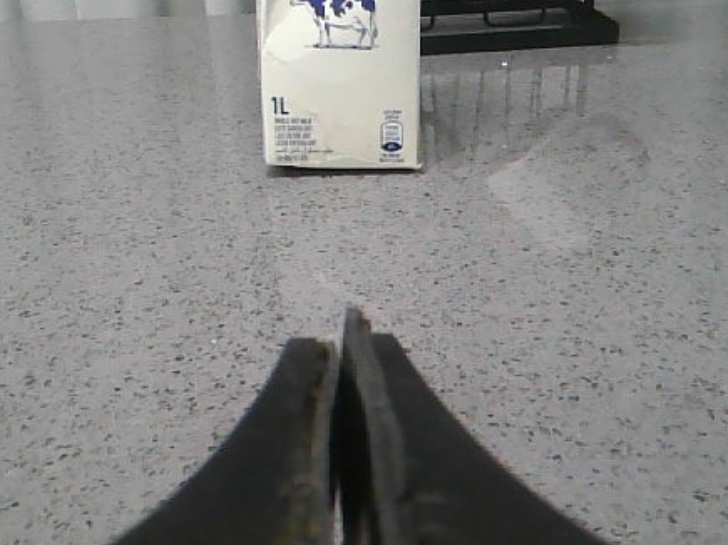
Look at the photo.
- If I'm looking through this camera, how far away is the spot at (656, 112)?
- About 456 millimeters from the camera.
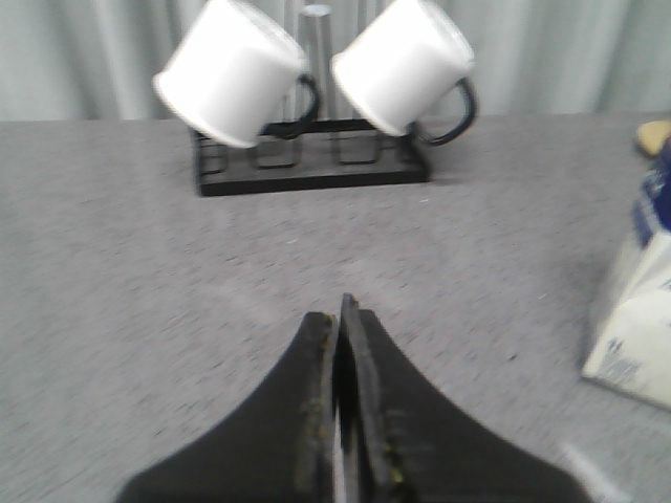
- If I'm looking through this camera, how far away is the spot at (66, 408)?
- About 290 millimeters from the camera.
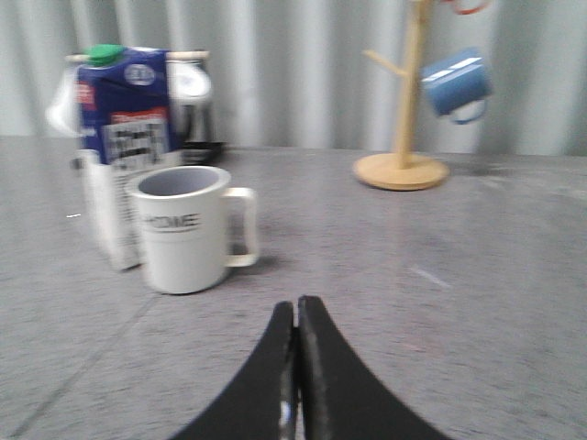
- If I'm looking through this camera, how far away is the spot at (201, 23)?
- About 817 millimeters from the camera.
